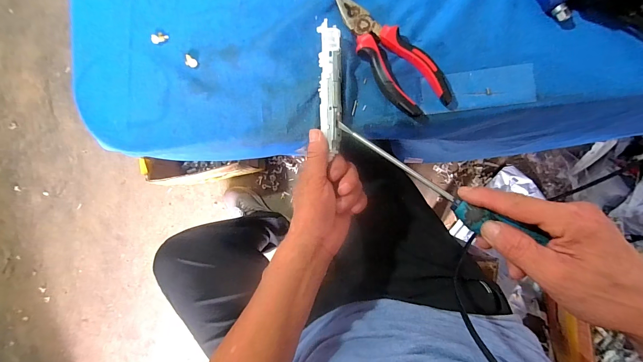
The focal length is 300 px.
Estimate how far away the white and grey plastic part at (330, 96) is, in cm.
32.5
